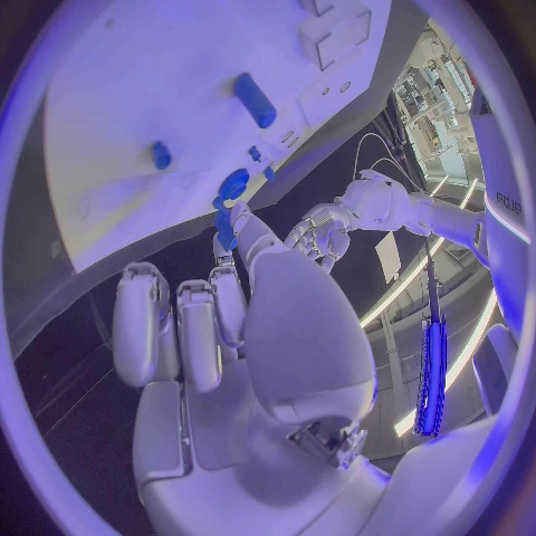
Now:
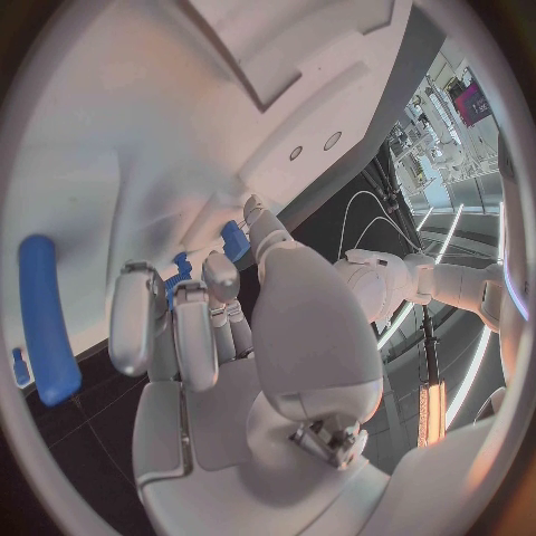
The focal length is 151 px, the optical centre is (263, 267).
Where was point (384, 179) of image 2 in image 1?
[393, 130]
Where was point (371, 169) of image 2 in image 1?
[381, 121]
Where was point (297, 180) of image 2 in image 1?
[322, 111]
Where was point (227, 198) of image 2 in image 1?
[288, 110]
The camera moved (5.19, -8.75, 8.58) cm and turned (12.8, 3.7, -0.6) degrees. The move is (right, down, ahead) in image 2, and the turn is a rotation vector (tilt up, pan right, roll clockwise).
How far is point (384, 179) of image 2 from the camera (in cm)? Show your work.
Same point in image 1: (393, 130)
Lens distortion: too large to triangulate
Estimated depth ≈ 52.4 cm
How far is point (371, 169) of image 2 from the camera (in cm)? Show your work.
Same point in image 1: (381, 121)
Lens distortion: too large to triangulate
Estimated depth ≈ 55.3 cm
